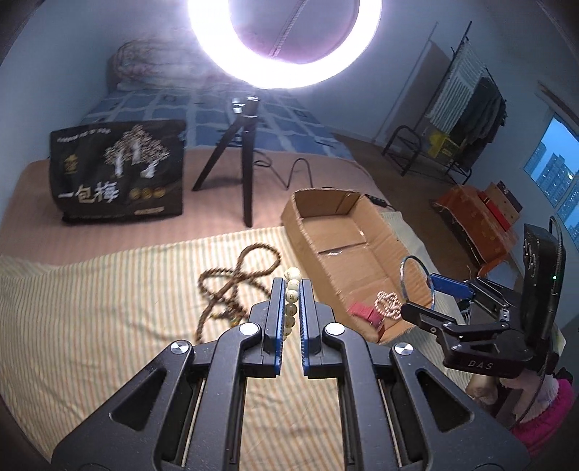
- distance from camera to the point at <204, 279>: 27.2cm
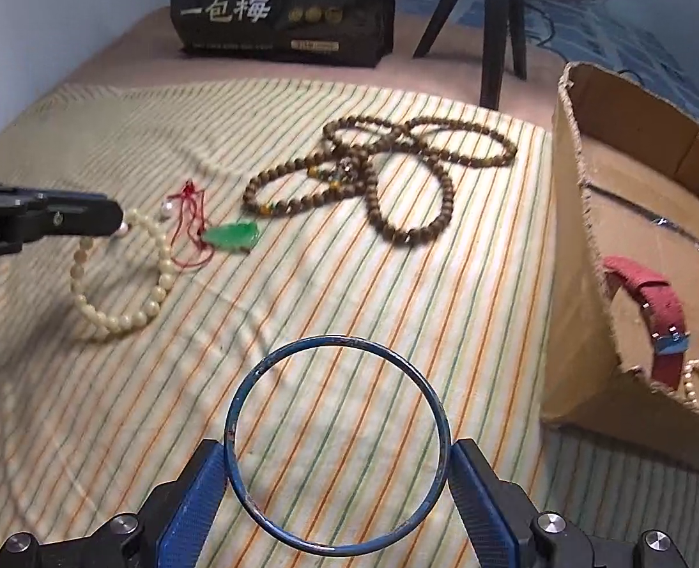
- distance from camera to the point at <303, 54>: 33.5cm
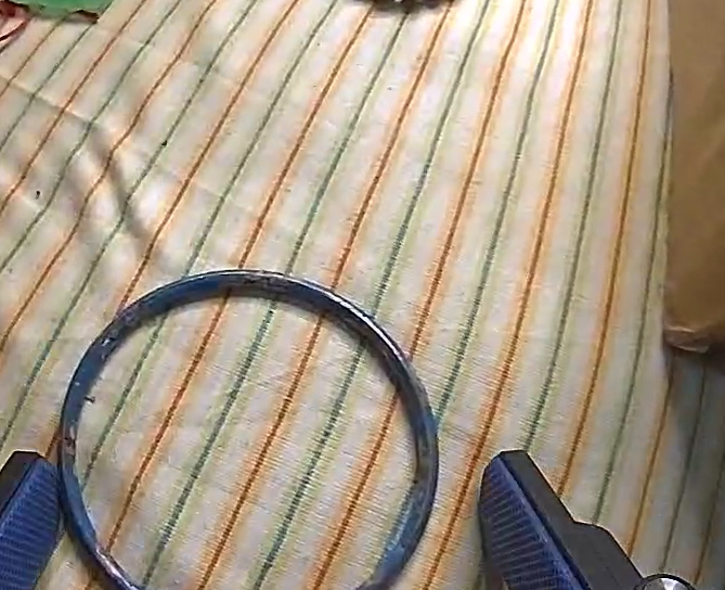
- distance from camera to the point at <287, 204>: 13.8cm
